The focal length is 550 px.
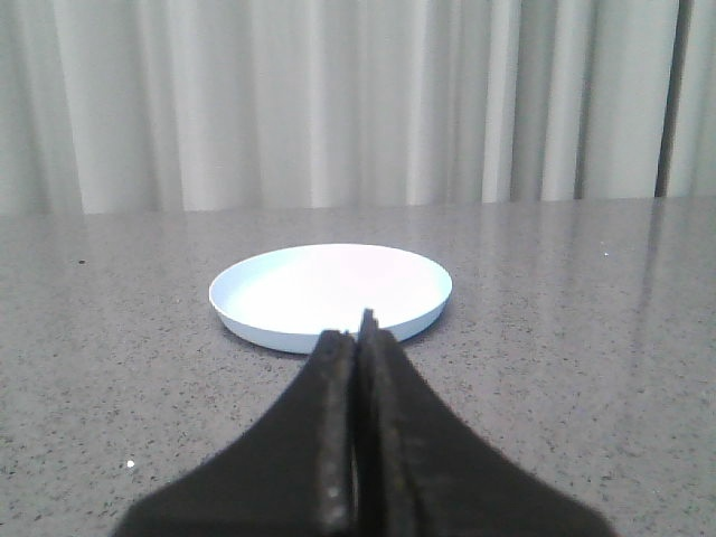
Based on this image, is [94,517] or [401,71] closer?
[94,517]

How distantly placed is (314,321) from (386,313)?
5.4 centimetres

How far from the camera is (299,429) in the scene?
7.7 centimetres

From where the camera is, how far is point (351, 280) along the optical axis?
47.8cm

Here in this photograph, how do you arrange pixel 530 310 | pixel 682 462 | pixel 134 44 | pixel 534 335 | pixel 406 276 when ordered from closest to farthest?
pixel 682 462
pixel 534 335
pixel 530 310
pixel 406 276
pixel 134 44

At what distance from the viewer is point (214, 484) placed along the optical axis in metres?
0.063

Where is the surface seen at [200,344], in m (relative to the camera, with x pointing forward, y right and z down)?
(0.372, -0.107, 0.068)

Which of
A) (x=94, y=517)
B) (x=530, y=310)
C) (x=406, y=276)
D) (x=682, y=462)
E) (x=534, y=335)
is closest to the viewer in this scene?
(x=94, y=517)

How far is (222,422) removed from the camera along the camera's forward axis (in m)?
0.285

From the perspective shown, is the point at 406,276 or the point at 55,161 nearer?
the point at 406,276

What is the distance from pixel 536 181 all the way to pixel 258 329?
1.810 ft

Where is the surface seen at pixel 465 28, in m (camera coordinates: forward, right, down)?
(0.709, 0.138, -0.277)

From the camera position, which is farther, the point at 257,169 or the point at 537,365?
the point at 257,169

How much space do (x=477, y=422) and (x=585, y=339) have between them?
0.126m

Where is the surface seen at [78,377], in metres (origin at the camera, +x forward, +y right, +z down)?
(0.332, -0.168, 0.080)

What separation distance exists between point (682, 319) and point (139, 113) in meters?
0.648

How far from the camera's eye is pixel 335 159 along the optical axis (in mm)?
735

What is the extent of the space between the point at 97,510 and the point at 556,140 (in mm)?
691

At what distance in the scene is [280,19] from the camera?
0.688 metres

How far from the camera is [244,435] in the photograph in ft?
0.249

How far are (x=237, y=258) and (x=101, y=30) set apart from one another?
0.361 m

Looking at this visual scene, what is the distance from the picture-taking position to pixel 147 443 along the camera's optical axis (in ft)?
0.887

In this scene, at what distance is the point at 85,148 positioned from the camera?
0.701m
